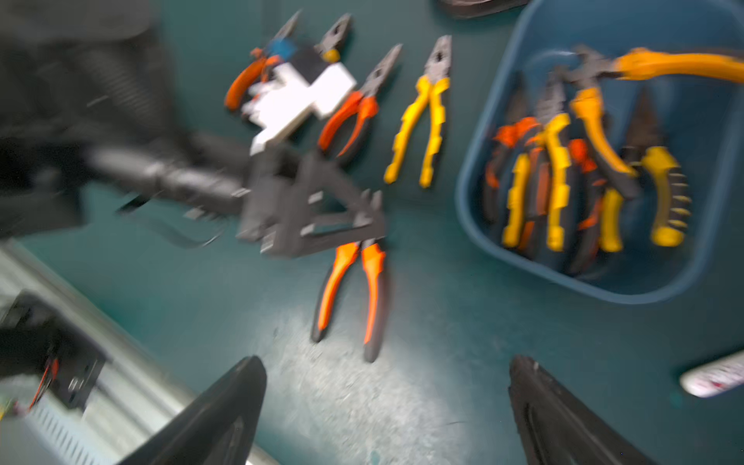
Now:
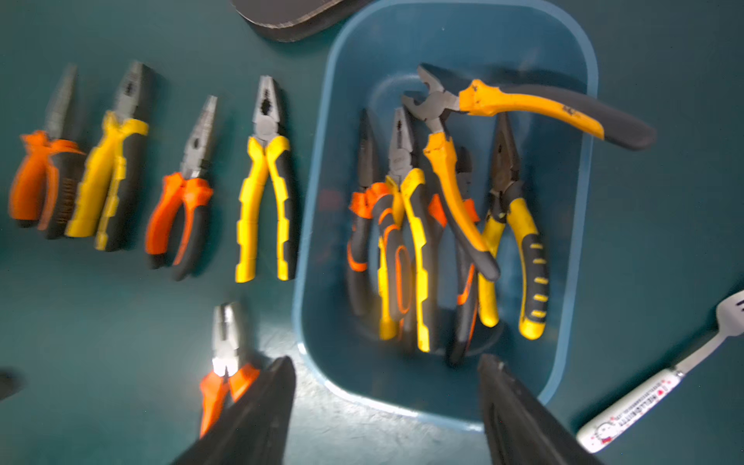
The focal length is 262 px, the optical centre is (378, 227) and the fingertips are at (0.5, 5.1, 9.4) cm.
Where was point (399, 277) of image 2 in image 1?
[541, 186]
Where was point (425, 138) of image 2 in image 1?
[574, 94]
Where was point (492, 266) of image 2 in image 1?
[632, 185]
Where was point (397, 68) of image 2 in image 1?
[557, 43]
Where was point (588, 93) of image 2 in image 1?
out of view
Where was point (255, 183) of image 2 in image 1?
[418, 108]
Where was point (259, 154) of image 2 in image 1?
[426, 88]
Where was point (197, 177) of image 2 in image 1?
[372, 97]
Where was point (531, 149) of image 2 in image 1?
[670, 120]
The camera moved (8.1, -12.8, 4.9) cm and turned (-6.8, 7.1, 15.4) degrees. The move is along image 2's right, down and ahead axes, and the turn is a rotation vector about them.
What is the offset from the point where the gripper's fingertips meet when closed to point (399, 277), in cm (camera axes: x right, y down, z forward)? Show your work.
In image 1: (541, 186)
Lens distortion: small
With the camera's turn undone = (541, 186) rotated by (6.8, -7.1, -15.4) degrees = (484, 120)
Parallax in y = 120 - 277 = -157 px
Pixels from centre = 120 - 227 = -107 px
Depth = (focal length * move down - pixels from centre * move ahead) / parallax = (262 * (-12.8) - (-107) * 4.9) / (-157) = (-3353.6 - (-524.3)) / (-157) = -2829.3 / (-157) = 18.0 cm
Right of the camera ~ 1.4 cm
Down from the camera ~ 3.2 cm
From the fingertips = (right, down, depth) - fingertips = (1.4, 3.2, 18.0) - (0.5, 5.1, 9.4) = (0.9, -1.9, 8.6) cm
Between the fingers? no
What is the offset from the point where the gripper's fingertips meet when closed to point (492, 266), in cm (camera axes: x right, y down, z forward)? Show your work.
In image 1: (632, 185)
Lens distortion: small
With the camera's turn undone = (632, 185) rotated by (6.8, -7.1, -15.4) degrees = (562, 100)
Parallax in y = 100 - 266 = -166 px
Pixels from centre = 100 - 227 = -127 px
Depth = (focal length * move down - pixels from centre * move ahead) / parallax = (262 * (-12.8) - (-127) * 4.9) / (-166) = (-3353.6 - (-622.3)) / (-166) = -2731.3 / (-166) = 16.5 cm
Right of the camera ~ 7.1 cm
Down from the camera ~ 2.2 cm
From the fingertips = (right, down, depth) - fingertips = (7.1, 2.2, 16.5) - (0.5, 5.1, 9.4) = (6.6, -2.9, 7.1) cm
Between the fingers? no
